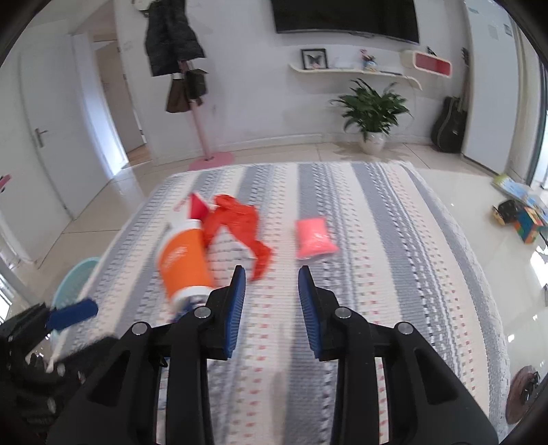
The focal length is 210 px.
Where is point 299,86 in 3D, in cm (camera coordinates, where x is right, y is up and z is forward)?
(19.4, 99.0, 130.3)

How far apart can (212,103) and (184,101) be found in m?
0.335

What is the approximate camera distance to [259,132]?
5.182ft

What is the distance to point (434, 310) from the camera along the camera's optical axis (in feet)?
0.608

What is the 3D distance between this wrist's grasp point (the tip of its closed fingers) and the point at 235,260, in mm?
111

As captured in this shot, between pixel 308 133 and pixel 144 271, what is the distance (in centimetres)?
156.0

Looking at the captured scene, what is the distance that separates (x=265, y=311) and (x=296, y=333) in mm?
46

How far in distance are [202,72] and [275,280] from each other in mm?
1432

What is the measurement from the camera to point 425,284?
21.5cm

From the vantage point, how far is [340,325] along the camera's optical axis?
0.072 metres

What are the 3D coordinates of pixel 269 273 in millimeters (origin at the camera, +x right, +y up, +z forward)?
(-5, -66, 269)

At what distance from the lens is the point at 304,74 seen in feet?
4.043

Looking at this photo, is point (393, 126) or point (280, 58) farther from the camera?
point (393, 126)

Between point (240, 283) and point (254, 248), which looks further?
point (254, 248)

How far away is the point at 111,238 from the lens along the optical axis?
41.35 inches

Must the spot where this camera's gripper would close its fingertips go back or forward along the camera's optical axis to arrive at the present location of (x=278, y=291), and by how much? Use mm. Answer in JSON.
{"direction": "forward", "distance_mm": 119}

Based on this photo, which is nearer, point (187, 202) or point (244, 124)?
point (187, 202)

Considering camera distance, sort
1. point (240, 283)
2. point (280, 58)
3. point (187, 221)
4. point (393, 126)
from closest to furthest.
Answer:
point (240, 283)
point (187, 221)
point (280, 58)
point (393, 126)

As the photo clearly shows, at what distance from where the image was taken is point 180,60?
86.4cm

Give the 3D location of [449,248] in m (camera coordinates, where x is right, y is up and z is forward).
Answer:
(0.278, -0.041, 0.244)

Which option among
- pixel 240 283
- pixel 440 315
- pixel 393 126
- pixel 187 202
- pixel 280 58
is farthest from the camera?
pixel 393 126

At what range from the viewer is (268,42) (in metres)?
1.081

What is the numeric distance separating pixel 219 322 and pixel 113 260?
37.4 centimetres

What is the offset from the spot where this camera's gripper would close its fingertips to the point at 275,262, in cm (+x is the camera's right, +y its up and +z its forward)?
(0.2, -1.7, 15.2)

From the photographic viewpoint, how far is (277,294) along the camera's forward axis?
24.5 centimetres

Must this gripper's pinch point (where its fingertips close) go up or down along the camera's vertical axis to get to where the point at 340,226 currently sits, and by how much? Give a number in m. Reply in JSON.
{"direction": "up", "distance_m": 0.030}

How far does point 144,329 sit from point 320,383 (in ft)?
0.582
